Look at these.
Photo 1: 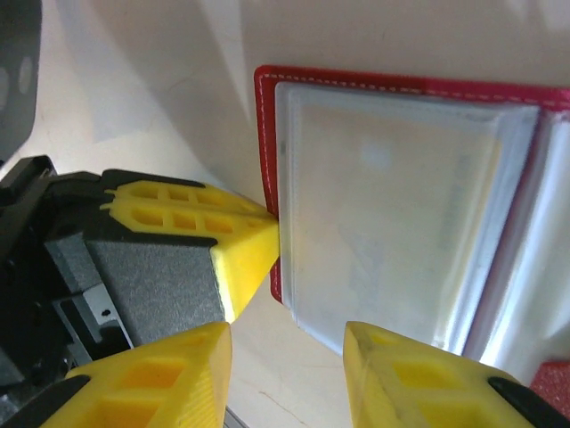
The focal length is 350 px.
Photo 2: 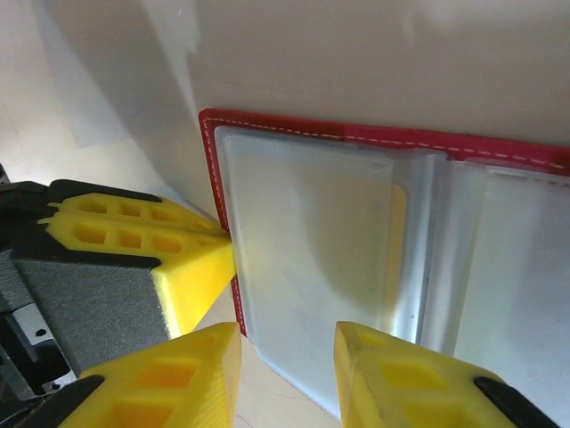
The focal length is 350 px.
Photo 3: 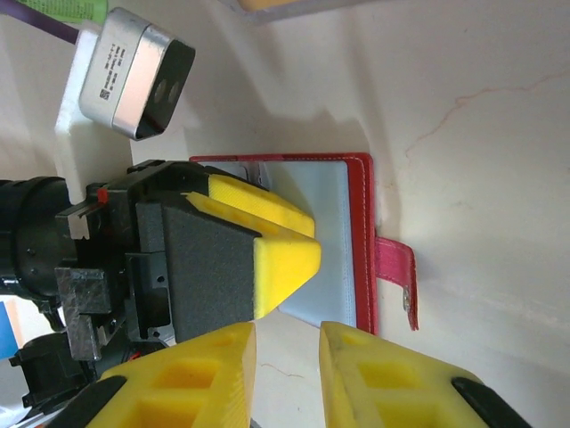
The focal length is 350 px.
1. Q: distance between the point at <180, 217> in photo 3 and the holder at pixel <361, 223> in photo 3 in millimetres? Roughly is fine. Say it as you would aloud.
Eighty-three millimetres
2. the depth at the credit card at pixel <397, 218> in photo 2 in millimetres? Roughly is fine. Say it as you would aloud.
Seventy-six millimetres
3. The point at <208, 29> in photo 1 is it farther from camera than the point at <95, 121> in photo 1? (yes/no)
No
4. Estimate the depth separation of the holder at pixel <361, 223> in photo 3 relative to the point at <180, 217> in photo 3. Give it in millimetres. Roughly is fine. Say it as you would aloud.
Thirty-five millimetres
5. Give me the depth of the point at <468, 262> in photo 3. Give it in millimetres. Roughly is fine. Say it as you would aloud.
One hundred forty millimetres
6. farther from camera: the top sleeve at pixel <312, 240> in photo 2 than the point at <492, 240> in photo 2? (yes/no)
Yes
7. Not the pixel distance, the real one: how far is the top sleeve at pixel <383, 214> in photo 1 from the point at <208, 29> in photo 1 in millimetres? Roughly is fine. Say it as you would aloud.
Ninety-seven millimetres
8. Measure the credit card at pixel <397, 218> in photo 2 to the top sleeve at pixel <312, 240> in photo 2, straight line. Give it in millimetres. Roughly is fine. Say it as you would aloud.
Twenty-eight millimetres
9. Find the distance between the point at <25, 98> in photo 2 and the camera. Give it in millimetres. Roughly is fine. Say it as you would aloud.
Two hundred seventy-six millimetres
